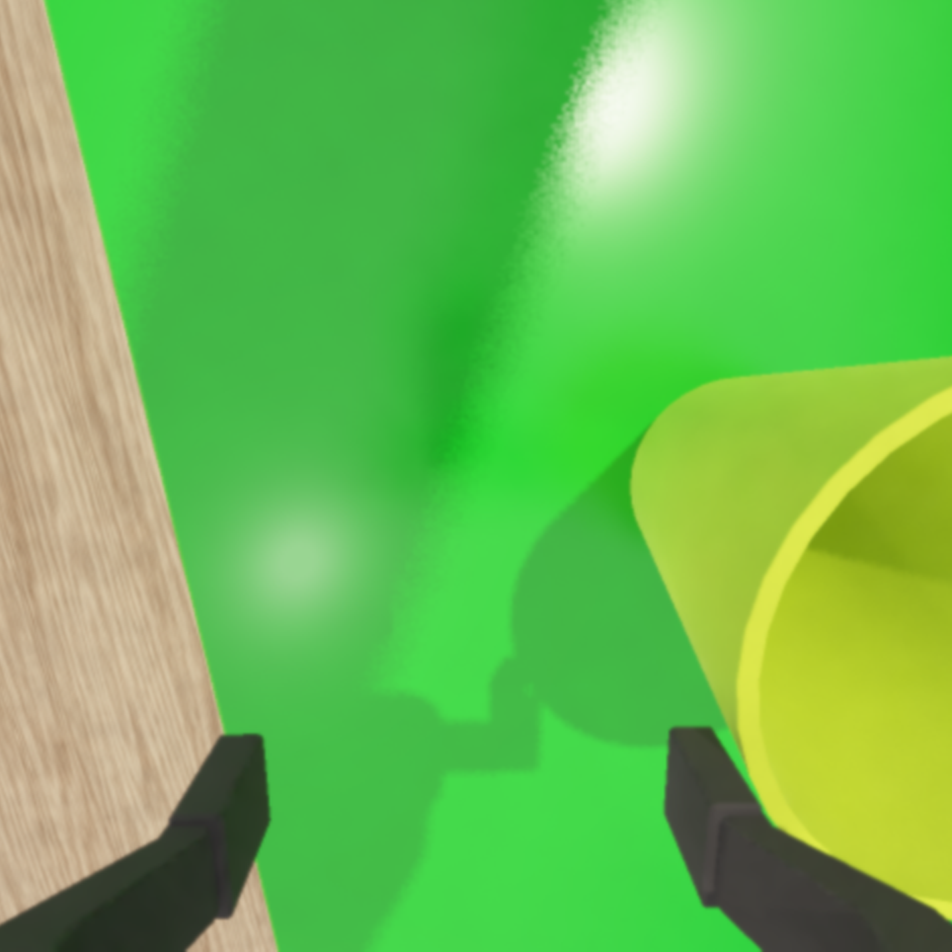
**How big is the sideways gap from the hand to the cup, and which way? A rough figure will do.**
107 millimetres to the right.

**Is the point at (748, 294) less than 82 millimetres away from the gripper tips or not? Write 1 for yes and 0 for no.**
0

**Which side of the fingers is the point at (683, 584) on, and how far over? A rough figure will do.**
41 millimetres to the right.

